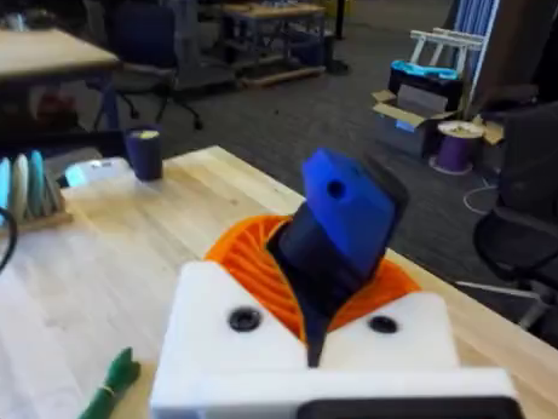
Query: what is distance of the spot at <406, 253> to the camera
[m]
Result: 2.264 meters.
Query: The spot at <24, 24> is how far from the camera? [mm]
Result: 2645 millimeters.
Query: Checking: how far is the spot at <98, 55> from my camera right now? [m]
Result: 2.237 meters.
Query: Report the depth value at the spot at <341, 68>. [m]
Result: 5.202 meters.
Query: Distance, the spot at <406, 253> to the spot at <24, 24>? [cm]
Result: 253.2 centimeters.
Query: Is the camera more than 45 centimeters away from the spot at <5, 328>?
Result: Yes.
